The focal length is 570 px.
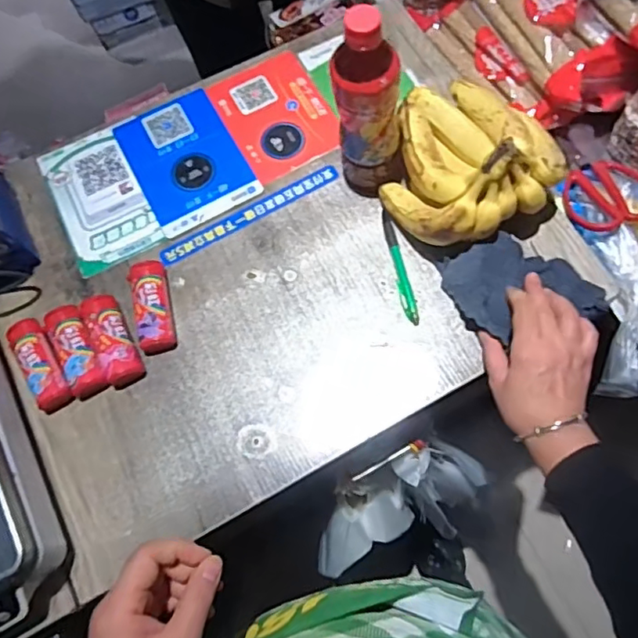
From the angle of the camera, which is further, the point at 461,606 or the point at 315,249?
the point at 315,249

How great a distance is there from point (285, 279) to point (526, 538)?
97.6 centimetres

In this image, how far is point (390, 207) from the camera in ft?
2.020

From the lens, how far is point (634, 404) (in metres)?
1.350

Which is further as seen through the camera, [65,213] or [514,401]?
[65,213]

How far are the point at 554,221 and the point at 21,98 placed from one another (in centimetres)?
204.2

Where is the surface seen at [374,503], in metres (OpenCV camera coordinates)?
(0.078, 0.247, 0.779)

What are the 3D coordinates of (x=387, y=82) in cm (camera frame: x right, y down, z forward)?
(6.2, -20.9, 49.4)

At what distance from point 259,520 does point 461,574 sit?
46.9 centimetres

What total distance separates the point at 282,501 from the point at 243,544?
97 mm

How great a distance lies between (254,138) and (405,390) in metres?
0.351

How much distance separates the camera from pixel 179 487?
0.573m

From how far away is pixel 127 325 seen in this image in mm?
631

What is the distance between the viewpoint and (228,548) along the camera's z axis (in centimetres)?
105.1

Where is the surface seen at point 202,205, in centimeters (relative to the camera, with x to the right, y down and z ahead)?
(-13.1, -13.1, 66.8)

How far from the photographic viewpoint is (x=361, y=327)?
0.603m

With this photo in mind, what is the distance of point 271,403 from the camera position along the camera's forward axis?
0.588m

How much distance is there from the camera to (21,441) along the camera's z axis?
0.560 metres

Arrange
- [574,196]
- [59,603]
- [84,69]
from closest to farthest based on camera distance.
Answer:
[59,603]
[574,196]
[84,69]

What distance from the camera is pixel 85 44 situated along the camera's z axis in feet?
6.313

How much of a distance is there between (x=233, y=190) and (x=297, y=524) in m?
0.665

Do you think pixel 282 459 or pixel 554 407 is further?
pixel 282 459

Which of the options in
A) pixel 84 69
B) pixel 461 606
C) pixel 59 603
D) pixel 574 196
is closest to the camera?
pixel 461 606
